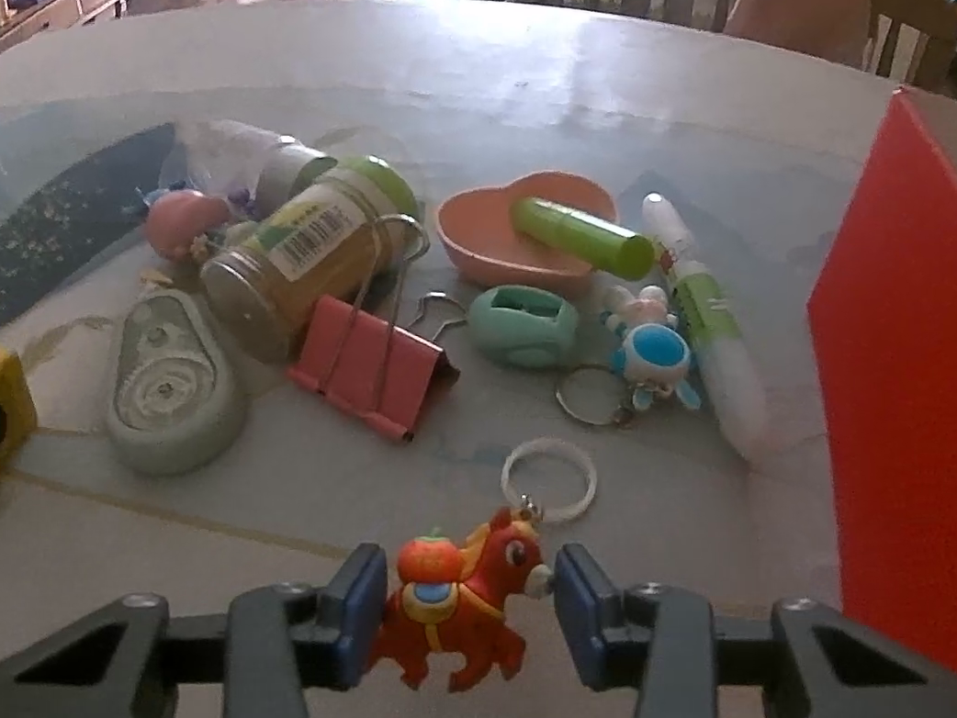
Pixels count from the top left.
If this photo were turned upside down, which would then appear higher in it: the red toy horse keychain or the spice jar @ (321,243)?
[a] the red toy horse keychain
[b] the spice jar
a
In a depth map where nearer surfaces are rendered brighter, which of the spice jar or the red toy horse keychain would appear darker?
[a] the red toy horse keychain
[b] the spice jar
b
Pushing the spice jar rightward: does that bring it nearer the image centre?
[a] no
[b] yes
b
